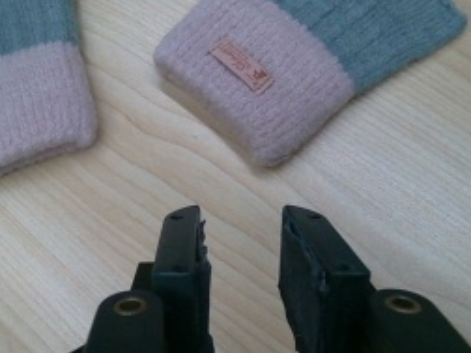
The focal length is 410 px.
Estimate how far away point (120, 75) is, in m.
0.199
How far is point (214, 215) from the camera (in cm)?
18.0
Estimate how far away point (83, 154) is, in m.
0.192
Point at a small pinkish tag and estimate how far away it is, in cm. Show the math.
Pixel: (228, 53)
Opposite edges: (219, 45), (267, 87)
Size in the image = √((267 − 219)² + (87 − 45)²) = 64 px
Real size ≈ 2.9 cm
Depth = focal length × real size ÷ size in the image = 410 × 2.9 ÷ 64 = 18.6 cm
